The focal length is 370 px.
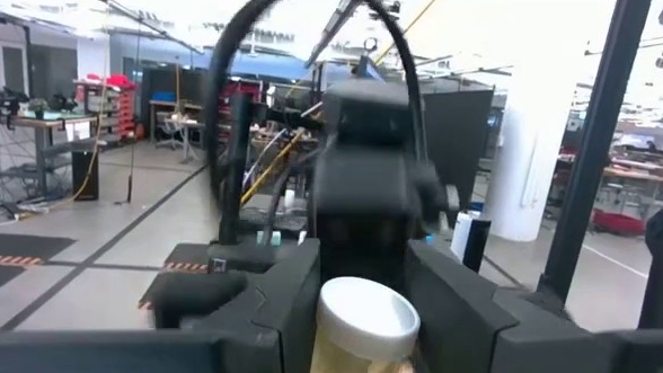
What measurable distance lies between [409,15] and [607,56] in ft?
14.437

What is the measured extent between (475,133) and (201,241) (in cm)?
291.2

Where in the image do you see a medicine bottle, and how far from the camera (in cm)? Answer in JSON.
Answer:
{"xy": [361, 328], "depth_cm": 8.3}

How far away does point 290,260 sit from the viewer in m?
0.089

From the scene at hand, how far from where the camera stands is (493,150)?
15.110 feet

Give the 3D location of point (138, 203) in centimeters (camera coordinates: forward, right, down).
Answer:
(396.6, -211.6, 18.6)

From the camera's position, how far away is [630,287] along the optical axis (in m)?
3.322

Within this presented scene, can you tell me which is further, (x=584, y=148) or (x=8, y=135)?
(x=8, y=135)

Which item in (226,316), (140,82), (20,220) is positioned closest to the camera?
(226,316)

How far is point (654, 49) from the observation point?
154.57 inches

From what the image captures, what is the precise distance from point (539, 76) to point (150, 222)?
14.333ft

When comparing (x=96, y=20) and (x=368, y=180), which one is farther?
(x=96, y=20)

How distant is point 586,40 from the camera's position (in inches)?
152.84

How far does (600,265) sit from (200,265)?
157.06 inches

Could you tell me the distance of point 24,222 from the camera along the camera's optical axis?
316.4 cm

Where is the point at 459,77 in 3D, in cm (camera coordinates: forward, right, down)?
(456.6, 159.5, -136.2)

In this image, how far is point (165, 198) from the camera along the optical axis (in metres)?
4.266

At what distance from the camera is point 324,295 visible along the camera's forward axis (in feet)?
0.298
